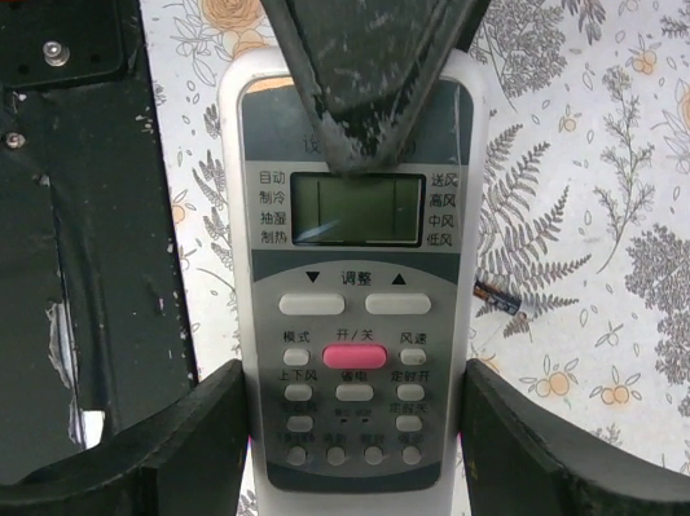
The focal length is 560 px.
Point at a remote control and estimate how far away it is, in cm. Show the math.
Pixel: (354, 245)
Edge pixels: (237, 302), (470, 302)
Size in pixels = 470 − 237 = 233 px
Physical size ≈ 5.2 cm
Distance = focal length × physical size ÷ size in pixels = 560 × 5.2 ÷ 233 = 12.5 cm
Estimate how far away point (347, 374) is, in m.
0.13
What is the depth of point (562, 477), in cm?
7.2
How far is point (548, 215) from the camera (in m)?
0.33
